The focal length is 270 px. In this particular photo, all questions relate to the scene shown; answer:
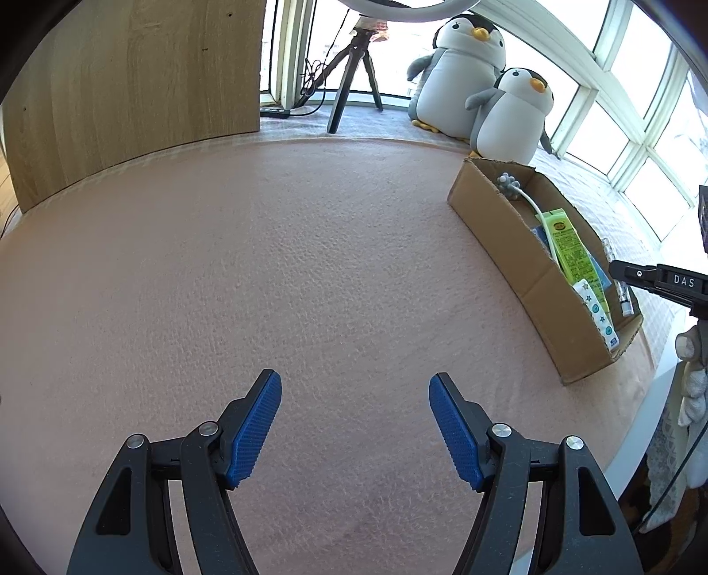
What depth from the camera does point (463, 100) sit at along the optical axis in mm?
368

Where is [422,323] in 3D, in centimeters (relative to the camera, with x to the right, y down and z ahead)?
(5.3, 1.6, 20.8)

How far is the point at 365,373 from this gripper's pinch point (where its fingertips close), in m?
0.051

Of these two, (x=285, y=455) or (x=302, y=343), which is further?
(x=302, y=343)

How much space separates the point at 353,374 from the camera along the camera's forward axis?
178mm

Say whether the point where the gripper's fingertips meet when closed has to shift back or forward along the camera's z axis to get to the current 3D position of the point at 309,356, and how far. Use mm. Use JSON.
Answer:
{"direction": "forward", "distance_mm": 49}

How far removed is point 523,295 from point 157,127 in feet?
1.759

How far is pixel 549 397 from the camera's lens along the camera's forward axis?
0.189m

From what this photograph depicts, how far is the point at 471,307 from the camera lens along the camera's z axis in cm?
22.5

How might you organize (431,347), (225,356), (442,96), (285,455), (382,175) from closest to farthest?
(285,455), (225,356), (431,347), (382,175), (442,96)

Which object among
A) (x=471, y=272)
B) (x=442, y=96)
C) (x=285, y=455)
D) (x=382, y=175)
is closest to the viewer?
(x=285, y=455)

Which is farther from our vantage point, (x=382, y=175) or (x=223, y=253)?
(x=382, y=175)

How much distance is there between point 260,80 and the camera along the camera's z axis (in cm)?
28.2

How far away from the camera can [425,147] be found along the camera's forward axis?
1.273 ft

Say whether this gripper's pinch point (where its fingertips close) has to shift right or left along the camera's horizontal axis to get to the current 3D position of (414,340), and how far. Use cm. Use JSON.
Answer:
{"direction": "right", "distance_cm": 4.5}

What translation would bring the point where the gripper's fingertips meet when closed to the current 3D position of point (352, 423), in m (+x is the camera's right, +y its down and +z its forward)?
(-0.001, 0.042, 0.030)

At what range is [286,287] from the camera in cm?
20.5

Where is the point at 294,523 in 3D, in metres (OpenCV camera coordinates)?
(-0.036, 0.132, 0.119)

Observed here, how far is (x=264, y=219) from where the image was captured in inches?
9.44

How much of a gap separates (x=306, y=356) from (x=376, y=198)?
0.191m

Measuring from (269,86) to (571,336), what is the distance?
0.617 meters

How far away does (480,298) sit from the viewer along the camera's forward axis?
232mm

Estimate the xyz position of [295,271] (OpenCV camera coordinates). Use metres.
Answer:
(-0.048, -0.025, 0.214)

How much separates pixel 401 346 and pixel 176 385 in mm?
163

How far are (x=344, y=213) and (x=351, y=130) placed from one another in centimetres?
23.0

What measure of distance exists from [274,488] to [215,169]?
0.336m

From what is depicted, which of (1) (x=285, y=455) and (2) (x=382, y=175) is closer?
(1) (x=285, y=455)
